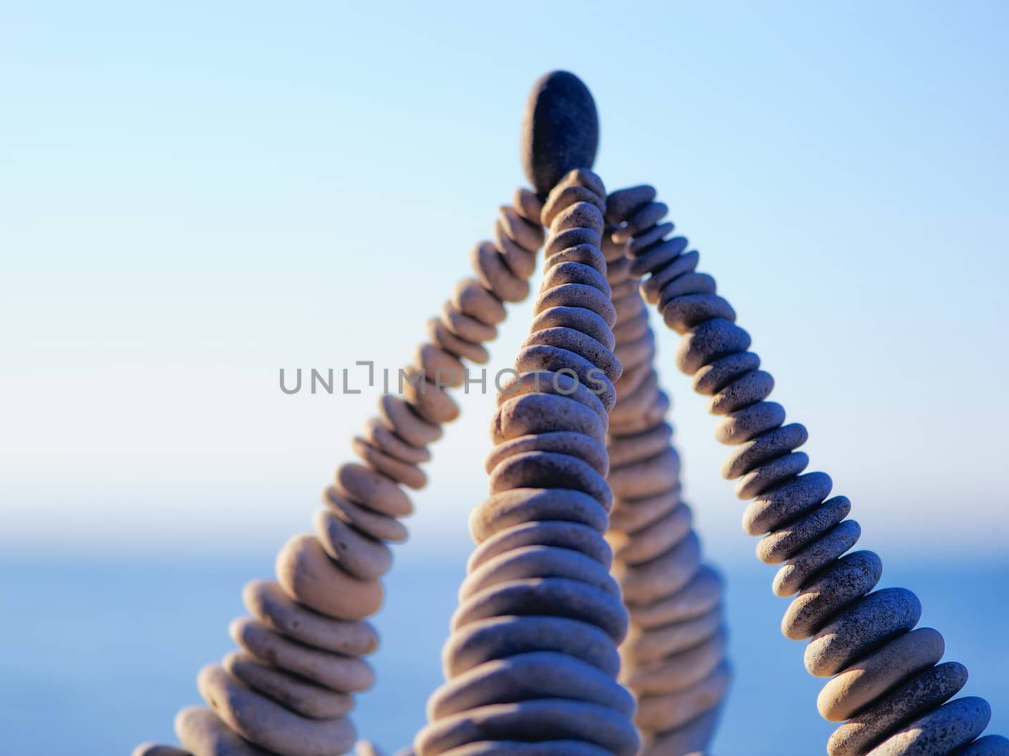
Prompt: What's the z-distance of the pebble located at column 529, row 683 from the camera?
Response: 0.436 metres

Prompt: Measure the smooth flat stone located at column 525, row 642 for me, longest side.
Response: 0.048 metres

Prompt: The pebble located at column 529, row 683 — how long is it?
Response: 0.054 metres

